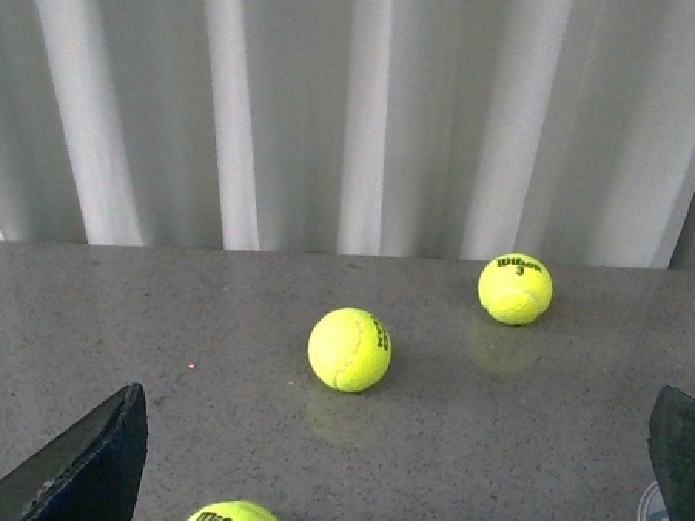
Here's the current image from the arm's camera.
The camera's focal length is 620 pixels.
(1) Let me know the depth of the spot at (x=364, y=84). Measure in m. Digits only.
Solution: 0.614
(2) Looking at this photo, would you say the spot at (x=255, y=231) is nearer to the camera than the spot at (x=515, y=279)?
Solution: No.
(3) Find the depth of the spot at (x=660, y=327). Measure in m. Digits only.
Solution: 0.613
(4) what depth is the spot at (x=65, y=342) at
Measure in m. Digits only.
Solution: 0.538
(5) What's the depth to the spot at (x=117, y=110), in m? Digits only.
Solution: 0.618
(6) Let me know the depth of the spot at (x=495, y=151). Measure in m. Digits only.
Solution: 0.654
